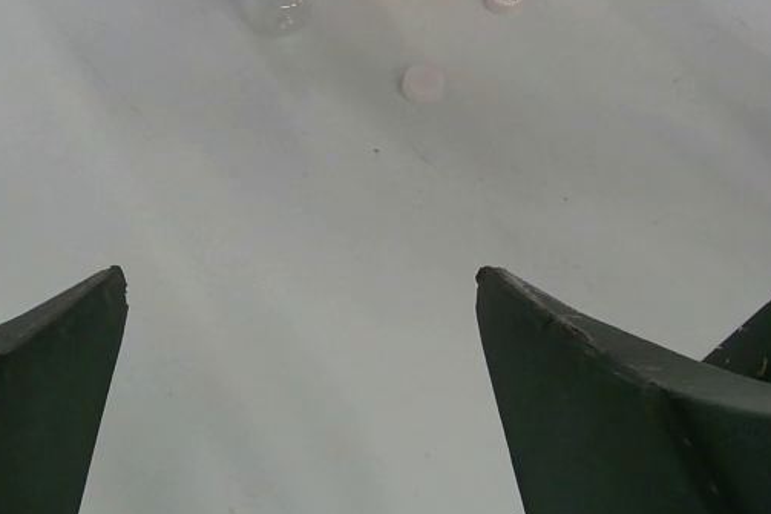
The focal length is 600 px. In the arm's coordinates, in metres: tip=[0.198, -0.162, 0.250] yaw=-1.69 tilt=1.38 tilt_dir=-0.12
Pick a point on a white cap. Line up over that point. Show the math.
White cap: pixel (422, 86)
Where the gripper would land: (299, 429)
Gap right in the picture ≈ 0.098 m
Gap up in the picture ≈ 0.263 m
Picture right, in the arm's axes = (cos(yaw), sin(yaw)) = (cos(-1.69), sin(-1.69)) = (-0.119, -0.993)
Picture up, in the arm's axes = (-sin(yaw), cos(yaw)) = (0.993, -0.119)
Move = gap right × picture right + gap up × picture up = 0.098 × (-0.119, -0.993) + 0.263 × (0.993, -0.119) = (0.249, -0.129) m
Target = tip + move = (0.198, -0.162) + (0.249, -0.129) = (0.447, -0.291) m
Distance to move = √(0.249² + (-0.129)²) = 0.280 m
Already lined up (within 0.02 m)? 0.280 ≥ 0.02, so no
